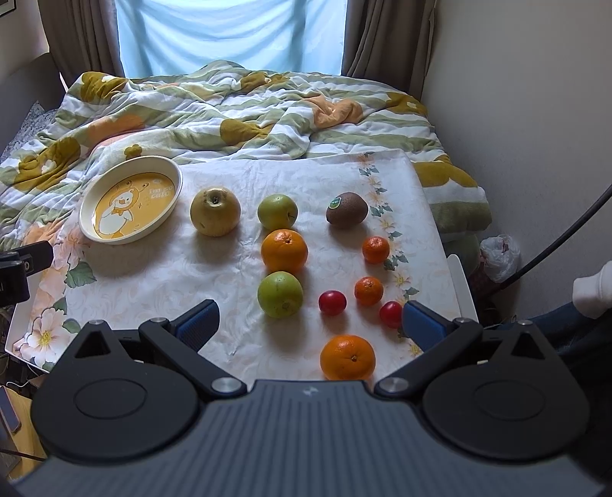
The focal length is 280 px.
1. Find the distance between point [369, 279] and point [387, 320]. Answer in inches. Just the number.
2.1
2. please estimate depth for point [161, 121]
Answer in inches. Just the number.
34.5
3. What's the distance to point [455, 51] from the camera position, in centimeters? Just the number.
89.6
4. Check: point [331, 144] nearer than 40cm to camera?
no
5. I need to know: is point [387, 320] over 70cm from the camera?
no
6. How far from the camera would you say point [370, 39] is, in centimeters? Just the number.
114.1
